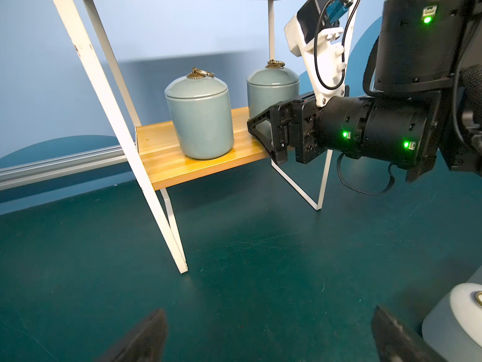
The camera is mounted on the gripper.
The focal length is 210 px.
1. How far must the fingertips go to be at the grey-blue tea canister at (197, 94) (mm)?
214
2. Along the line the hand is pointing, how far ahead of the fingertips does the white canister at (468, 333) lie (mm)?
54
3. Where's the white canister at (468, 333) relative to the claw, left or right?
right
4. up or down, gripper frame, gripper line to the white canister at (468, 333), how far
Answer in mm. Count up as positive.
-106
